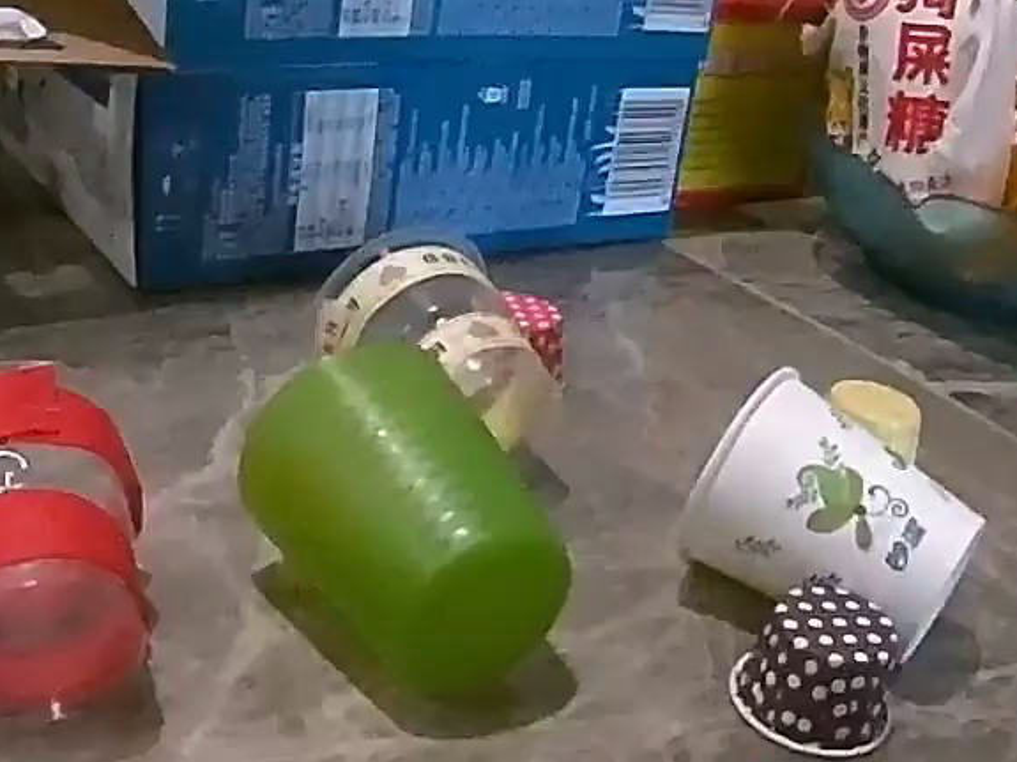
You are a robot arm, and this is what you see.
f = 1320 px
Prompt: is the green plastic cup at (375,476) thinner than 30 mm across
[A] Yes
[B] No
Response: [B]

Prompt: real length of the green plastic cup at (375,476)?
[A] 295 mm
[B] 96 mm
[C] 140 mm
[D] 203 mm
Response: [B]

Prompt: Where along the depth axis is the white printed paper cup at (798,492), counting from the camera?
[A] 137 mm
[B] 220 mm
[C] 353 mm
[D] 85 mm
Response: [C]

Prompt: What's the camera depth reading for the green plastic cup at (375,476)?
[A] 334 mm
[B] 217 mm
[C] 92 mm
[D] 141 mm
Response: [A]

